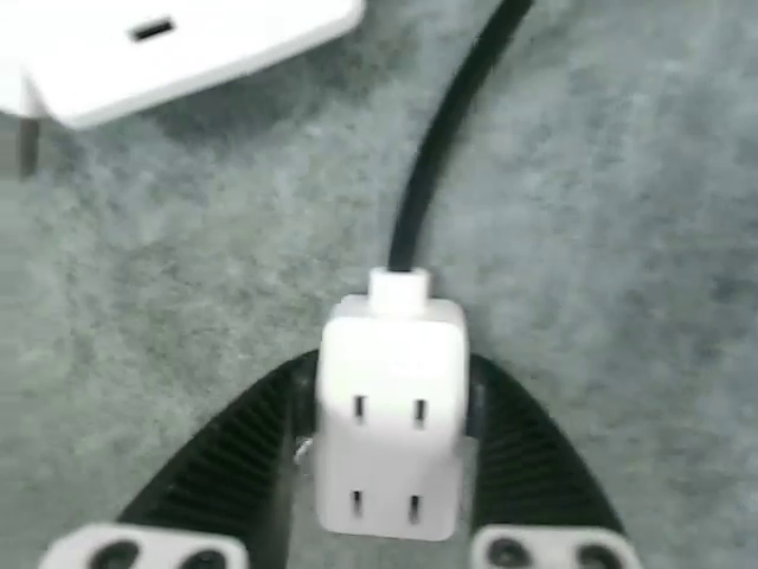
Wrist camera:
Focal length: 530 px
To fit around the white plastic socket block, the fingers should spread 3.0 cm.
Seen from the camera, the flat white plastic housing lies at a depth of 7.6 cm.
